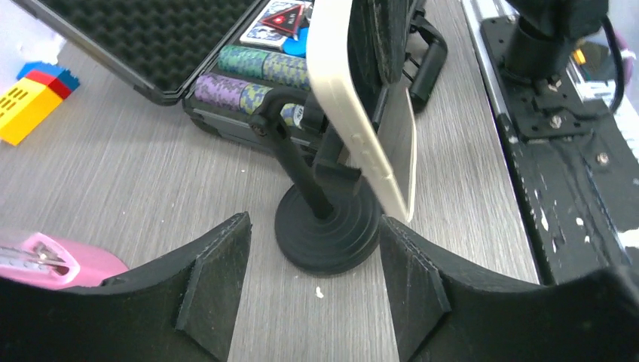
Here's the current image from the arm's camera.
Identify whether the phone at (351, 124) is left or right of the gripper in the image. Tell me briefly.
Compared with the jaws, the phone at (351, 124) is off to the right.
